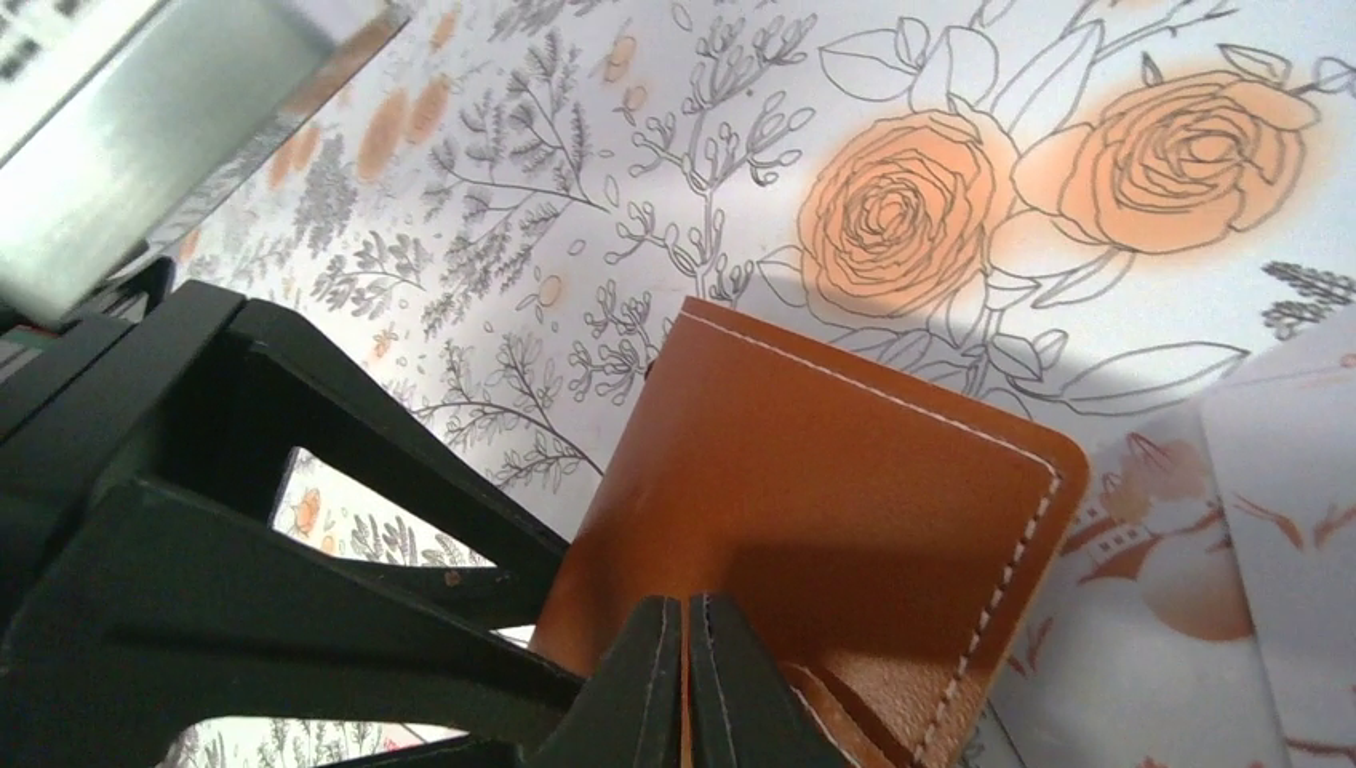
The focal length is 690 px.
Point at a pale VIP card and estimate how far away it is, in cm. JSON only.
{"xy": [1278, 420], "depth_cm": 7.8}
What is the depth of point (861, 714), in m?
0.085
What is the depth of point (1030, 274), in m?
0.102
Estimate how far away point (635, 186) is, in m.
0.170
